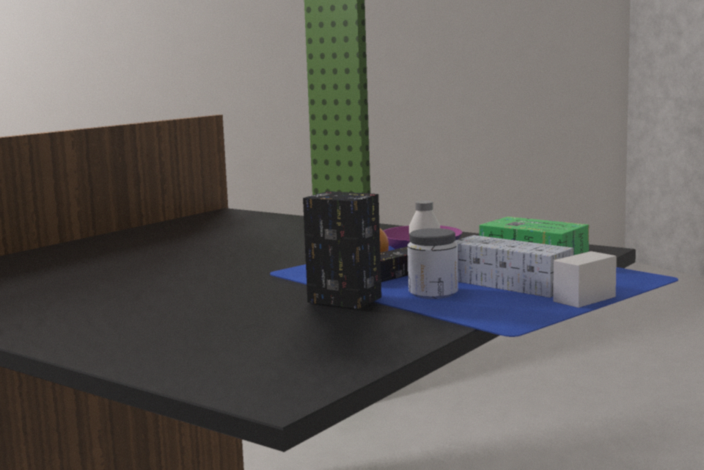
Input: Checking: how far is the jar at pixel x=433, y=263 from my camera right now? [m] Roughly is fine.
Output: Looks like 1.4 meters.
Input: Estimate, in the real 3D scene, the distance from the box at pixel x=584, y=279 to the spot at x=504, y=53. [m] Roughly is fine.
Output: I'd say 3.3 meters.
Input: depth of the spot at x=383, y=442
[m] Roughly is fine.
Output: 2.8 meters or so.
Input: What's the range from the camera to the spot at x=433, y=292? [m] Roughly is fine.
Output: The camera is 1.5 meters from the spot at x=433, y=292.
Input: For my depth test, please say which of the spot at x=224, y=390 and the box at pixel x=584, y=279 is the farther object.
Output: The box at pixel x=584, y=279 is further away.
Input: Does the spot at x=498, y=264 or the spot at x=595, y=170 sit farther from the camera?
Output: The spot at x=595, y=170 is more distant.
Input: From the camera, how far is the spot at x=504, y=53? [m] Roughly is fine.
Output: Looks like 4.5 meters.
Input: Give me the range from the camera to the spot at x=529, y=252. [m] Roughly is fine.
Output: I'd say 1.5 meters.
